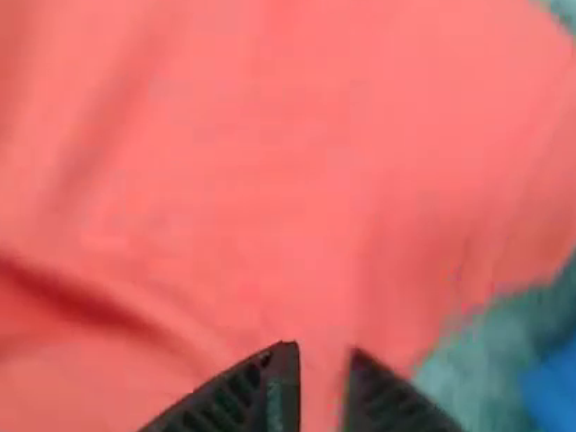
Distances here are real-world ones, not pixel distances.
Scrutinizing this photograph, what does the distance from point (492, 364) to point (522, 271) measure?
3.3 cm

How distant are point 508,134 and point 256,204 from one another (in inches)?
2.97

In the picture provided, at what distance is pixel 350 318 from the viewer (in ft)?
0.64

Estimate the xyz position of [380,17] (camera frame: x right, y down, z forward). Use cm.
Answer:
(2.5, -5.3, 17.2)

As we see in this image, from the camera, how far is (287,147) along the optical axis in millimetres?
182

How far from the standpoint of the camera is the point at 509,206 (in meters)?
0.18

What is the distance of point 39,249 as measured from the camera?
7.53 inches

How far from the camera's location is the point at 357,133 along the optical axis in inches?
7.09

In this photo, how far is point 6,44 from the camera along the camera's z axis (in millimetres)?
176

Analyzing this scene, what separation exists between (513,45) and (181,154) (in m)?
0.10

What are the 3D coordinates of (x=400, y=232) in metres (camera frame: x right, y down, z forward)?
(0.034, 0.005, 0.187)

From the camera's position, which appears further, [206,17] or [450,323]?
[450,323]

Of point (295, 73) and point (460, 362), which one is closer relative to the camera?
point (295, 73)

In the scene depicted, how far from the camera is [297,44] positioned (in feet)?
0.57

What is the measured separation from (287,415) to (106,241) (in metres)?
0.09

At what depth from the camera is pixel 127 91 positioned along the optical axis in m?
0.18

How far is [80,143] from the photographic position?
0.18 metres

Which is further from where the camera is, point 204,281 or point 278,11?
point 204,281

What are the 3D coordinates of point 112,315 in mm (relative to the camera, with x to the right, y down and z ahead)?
(-53, 30, 196)

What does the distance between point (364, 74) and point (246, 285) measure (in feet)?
0.23

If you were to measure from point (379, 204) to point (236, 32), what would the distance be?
2.43 inches
